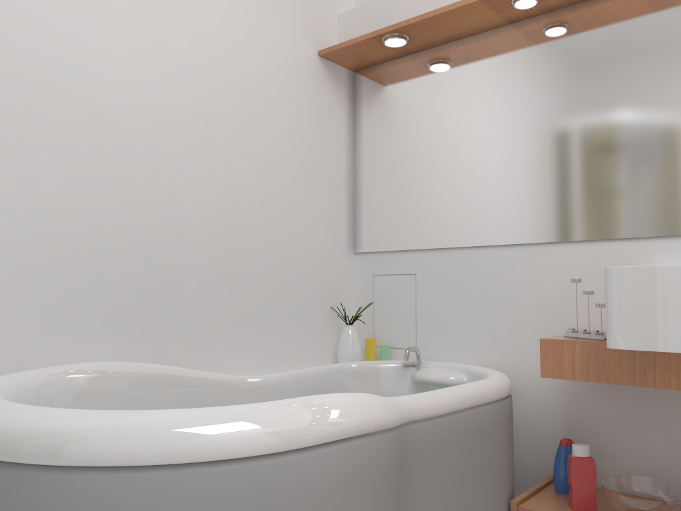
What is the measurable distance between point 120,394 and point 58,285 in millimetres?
370

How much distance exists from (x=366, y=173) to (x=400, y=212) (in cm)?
28

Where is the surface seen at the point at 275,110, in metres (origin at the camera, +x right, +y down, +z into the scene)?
(-0.27, -0.60, 2.46)

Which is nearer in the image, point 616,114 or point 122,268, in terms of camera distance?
point 122,268

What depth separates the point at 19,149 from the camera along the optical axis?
168 cm

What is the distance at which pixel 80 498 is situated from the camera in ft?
3.04

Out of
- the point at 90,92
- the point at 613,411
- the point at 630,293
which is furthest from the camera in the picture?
the point at 613,411

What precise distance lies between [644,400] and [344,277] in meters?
1.33

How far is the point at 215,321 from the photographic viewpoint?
218cm

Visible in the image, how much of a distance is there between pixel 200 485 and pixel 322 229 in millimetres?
1780

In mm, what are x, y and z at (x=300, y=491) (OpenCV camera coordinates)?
(-69, 413, 1034)

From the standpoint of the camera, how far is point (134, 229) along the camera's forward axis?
1942 millimetres

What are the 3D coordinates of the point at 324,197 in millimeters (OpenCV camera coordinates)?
(-74, -264, 2674)

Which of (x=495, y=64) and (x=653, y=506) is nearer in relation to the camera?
(x=653, y=506)

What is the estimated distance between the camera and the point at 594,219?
212 cm

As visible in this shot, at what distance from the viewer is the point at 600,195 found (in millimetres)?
2111

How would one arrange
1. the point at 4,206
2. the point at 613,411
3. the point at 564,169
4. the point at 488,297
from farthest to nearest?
the point at 488,297
the point at 564,169
the point at 613,411
the point at 4,206

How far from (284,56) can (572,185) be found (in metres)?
1.29

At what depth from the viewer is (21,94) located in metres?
1.69

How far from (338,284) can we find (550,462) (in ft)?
3.76

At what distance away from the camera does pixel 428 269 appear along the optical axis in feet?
8.42

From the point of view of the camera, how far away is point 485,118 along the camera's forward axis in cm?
241

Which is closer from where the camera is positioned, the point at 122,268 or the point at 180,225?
the point at 122,268
